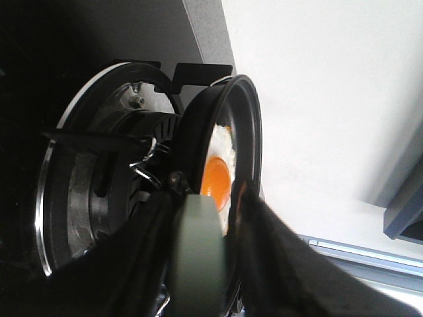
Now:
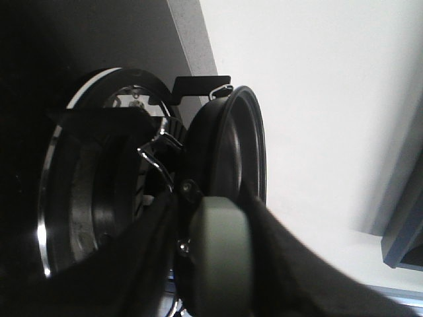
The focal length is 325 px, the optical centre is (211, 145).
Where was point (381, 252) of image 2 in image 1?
[382, 222]
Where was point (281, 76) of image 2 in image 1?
[297, 51]
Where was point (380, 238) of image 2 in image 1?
[384, 209]
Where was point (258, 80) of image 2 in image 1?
[272, 54]
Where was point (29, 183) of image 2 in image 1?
[26, 192]
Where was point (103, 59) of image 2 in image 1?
[102, 56]
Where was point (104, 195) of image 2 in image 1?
[100, 196]
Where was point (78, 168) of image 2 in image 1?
[74, 175]
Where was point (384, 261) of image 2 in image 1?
[384, 232]
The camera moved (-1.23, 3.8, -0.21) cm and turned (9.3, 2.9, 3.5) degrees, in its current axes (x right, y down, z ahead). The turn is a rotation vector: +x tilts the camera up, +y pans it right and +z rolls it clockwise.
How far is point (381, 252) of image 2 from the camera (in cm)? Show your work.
Same point in image 1: (382, 222)
Lens distortion: small
Without the rotation = (382, 222) rotated by (-9.3, -2.9, -3.5) degrees = (376, 267)
Parallax in y = 267 - 252 = 15 px
Pixels from centre = 267 - 145 = 122 px
Depth = (focal length * move down - pixels from centre * move ahead) / parallax = (325 * 3.8 - 122 * (-0.21)) / 15 = (1235 - (-25.62)) / 15 = 1260.62 / 15 = 84.0 cm
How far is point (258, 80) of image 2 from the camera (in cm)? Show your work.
Same point in image 1: (272, 54)
Lens distortion: small
Without the rotation = (272, 54) rotated by (-9.3, -2.9, -3.5) degrees = (250, 106)
Parallax in y = 106 - 80 = 26 px
Pixels from centre = 106 - 145 = -39 px
Depth = (focal length * move down - pixels from centre * move ahead) / parallax = (325 * 3.8 - (-39) * (-0.21)) / 26 = (1235 - 8.19) / 26 = 1226.81 / 26 = 47.2 cm
